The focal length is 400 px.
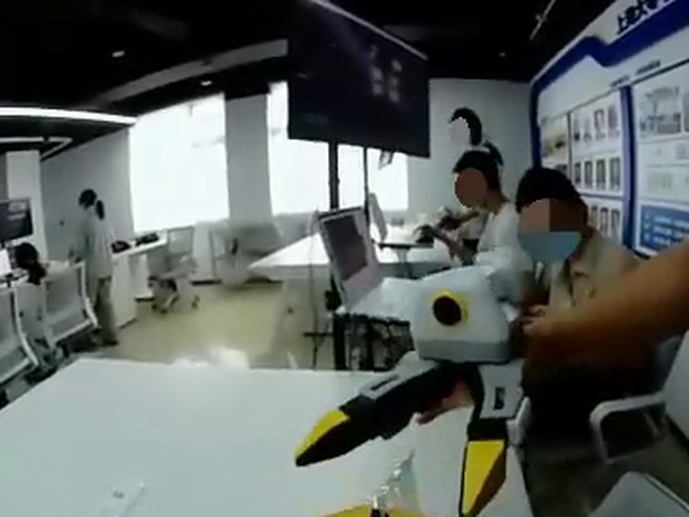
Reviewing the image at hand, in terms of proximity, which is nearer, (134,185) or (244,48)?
(244,48)

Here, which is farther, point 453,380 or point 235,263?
point 235,263

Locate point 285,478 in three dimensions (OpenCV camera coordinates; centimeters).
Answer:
(-9.3, 31.9, 52.2)

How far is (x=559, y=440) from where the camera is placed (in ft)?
3.124

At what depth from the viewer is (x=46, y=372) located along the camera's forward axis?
2.382 meters

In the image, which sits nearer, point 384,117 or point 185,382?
point 185,382

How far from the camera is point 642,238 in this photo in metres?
1.891

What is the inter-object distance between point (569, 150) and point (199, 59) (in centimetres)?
386.4

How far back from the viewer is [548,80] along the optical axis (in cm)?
348.8

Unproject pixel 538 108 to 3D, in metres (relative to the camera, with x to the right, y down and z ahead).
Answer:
(2.122, -1.781, 3.930)

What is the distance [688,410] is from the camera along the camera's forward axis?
4.369 ft

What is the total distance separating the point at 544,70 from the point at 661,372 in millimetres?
3751

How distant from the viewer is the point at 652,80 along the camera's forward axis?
62.66 inches

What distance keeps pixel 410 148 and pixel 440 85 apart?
3.920 meters

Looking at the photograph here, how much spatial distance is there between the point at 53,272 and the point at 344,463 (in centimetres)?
271.6

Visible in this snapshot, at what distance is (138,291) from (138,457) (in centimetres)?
445.2

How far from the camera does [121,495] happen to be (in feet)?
1.531

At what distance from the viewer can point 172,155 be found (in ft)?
17.083

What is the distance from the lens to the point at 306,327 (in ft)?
11.856

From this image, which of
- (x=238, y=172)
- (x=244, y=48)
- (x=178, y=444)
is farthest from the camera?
(x=238, y=172)

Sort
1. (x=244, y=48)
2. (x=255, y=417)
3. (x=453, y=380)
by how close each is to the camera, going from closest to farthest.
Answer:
(x=453, y=380) < (x=255, y=417) < (x=244, y=48)

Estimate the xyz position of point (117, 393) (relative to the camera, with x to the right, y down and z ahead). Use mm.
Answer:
(-552, 297, 809)

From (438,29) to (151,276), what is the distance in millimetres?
4117
